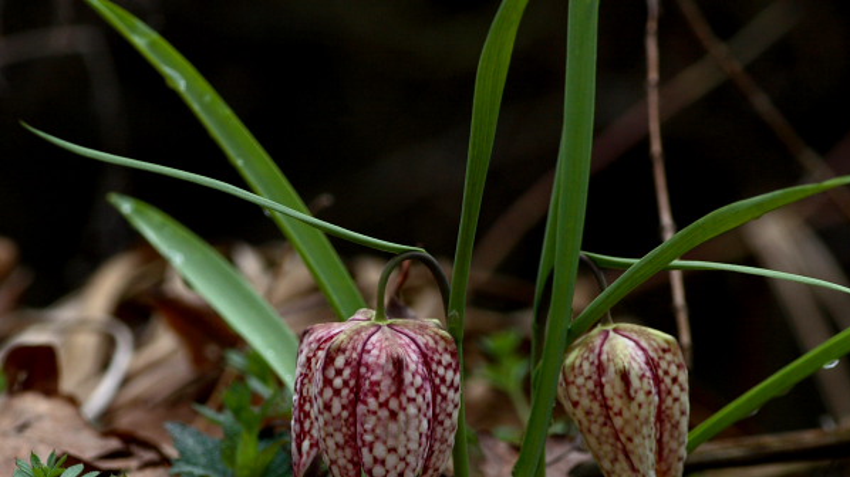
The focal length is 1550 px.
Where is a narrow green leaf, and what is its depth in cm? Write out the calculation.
Location: (228, 189)
Edge pixels: (26, 127), (421, 249)
Size in pixels = sqrt((421 - 26)^2 + (249 - 127)^2) = 413 px
True size ≈ 8.3 cm
Distance from the camera = focal length * true size / size in pixels = 1550 * 8.3 / 413 = 31.2 cm
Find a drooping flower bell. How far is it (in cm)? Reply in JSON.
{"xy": [377, 405], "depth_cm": 31.5}
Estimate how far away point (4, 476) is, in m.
0.415
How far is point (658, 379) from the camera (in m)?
0.332
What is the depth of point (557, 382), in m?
0.333
